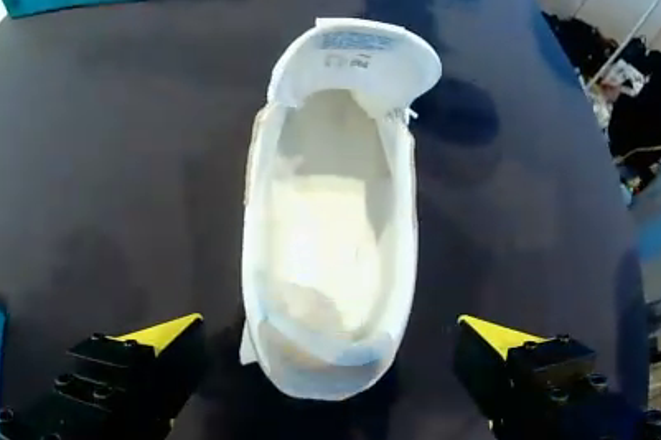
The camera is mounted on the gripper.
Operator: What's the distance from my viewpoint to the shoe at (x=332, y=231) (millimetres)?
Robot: 247 mm
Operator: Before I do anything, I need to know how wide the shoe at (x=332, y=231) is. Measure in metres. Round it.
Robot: 0.09 m
